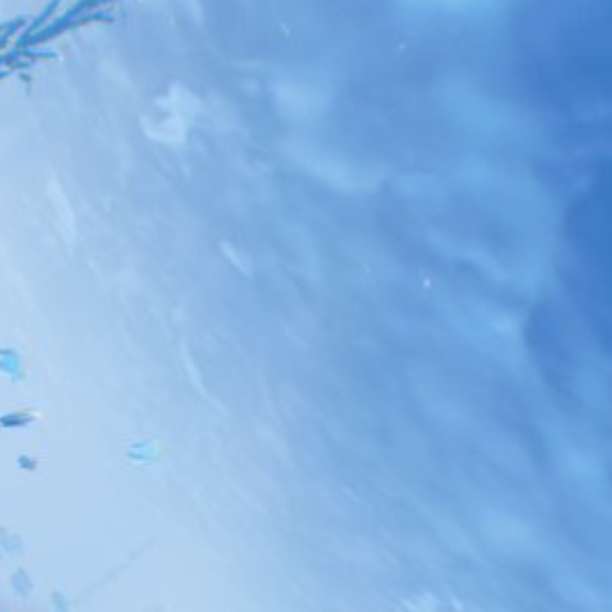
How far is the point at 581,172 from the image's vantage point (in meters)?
11.1

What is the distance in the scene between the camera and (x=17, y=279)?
156 feet

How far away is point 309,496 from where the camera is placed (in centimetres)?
2562

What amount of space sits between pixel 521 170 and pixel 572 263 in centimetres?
164

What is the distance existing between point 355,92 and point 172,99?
23.2 ft

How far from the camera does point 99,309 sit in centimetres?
3527

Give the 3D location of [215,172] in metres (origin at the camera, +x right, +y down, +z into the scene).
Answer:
(-2.38, -3.26, 19.56)

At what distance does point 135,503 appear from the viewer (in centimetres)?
5681

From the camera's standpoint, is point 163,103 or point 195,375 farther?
point 195,375

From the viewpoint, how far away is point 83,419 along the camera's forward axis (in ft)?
182

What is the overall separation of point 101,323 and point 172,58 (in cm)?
2019

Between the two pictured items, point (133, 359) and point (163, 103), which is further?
point (133, 359)

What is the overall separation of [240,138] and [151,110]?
416 centimetres

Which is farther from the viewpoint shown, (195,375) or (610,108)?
(195,375)

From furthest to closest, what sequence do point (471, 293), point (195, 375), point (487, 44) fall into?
point (195, 375)
point (471, 293)
point (487, 44)

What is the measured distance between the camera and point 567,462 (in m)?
14.0

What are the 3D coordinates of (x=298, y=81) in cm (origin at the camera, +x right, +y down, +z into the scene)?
(-21, -421, 1520)

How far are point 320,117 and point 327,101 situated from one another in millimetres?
444

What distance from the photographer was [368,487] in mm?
21418

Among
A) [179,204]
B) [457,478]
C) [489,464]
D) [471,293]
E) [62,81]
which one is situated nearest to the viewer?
[471,293]

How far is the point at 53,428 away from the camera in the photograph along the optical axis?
2872 inches

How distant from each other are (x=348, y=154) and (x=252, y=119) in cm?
312

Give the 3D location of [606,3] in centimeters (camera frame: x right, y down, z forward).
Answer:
(359, -353, 983)
